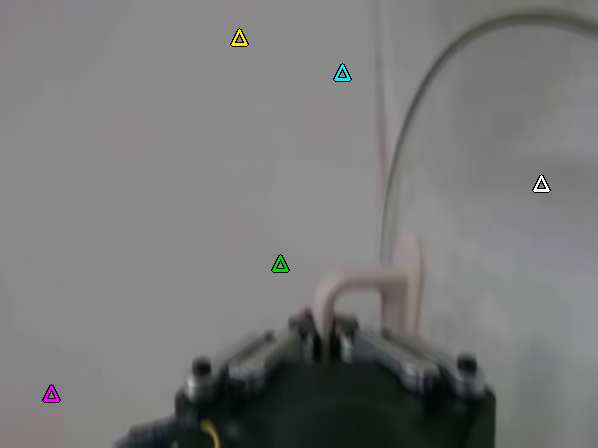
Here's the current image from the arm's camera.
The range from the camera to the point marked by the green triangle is 51.8 centimeters.
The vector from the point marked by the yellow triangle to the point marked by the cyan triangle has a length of 12.9 centimeters.
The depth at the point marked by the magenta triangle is 51.9 centimeters.
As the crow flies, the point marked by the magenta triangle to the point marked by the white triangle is 60.0 centimeters.
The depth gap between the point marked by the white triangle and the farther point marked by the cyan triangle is 25.2 centimeters.
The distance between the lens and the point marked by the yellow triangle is 46.8 centimeters.
